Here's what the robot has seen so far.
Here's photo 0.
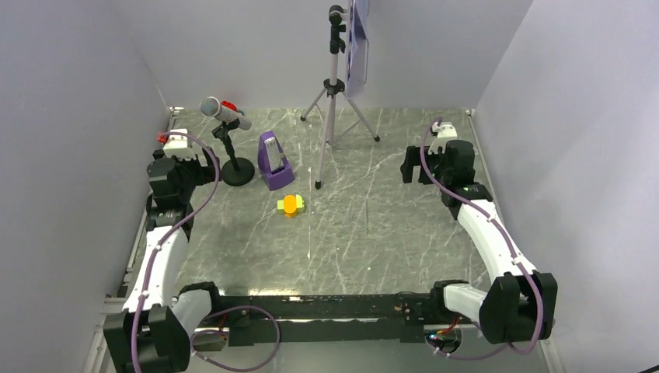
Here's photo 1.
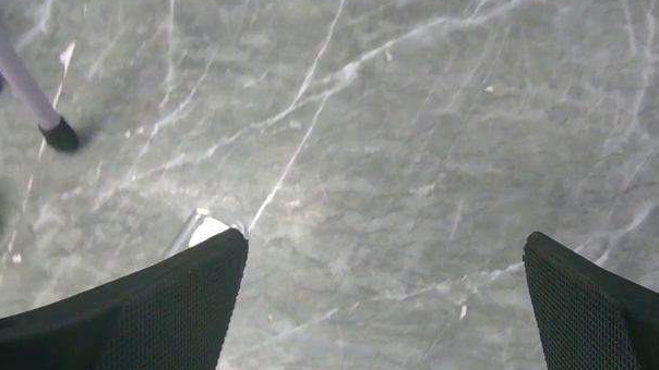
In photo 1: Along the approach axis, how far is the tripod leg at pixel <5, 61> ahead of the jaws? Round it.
17 cm
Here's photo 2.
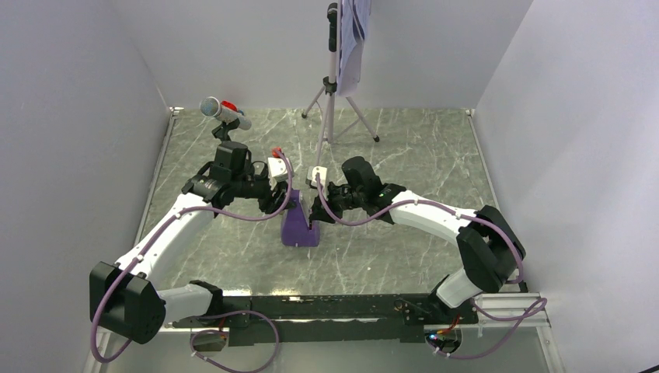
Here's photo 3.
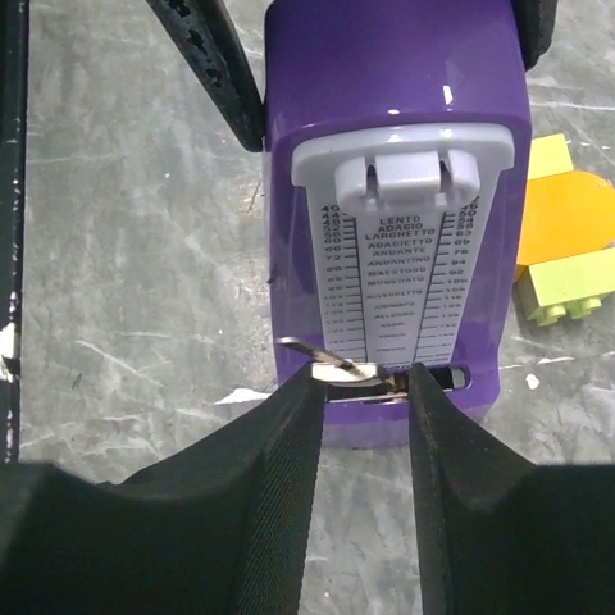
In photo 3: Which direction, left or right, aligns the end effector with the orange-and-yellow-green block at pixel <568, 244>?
Right
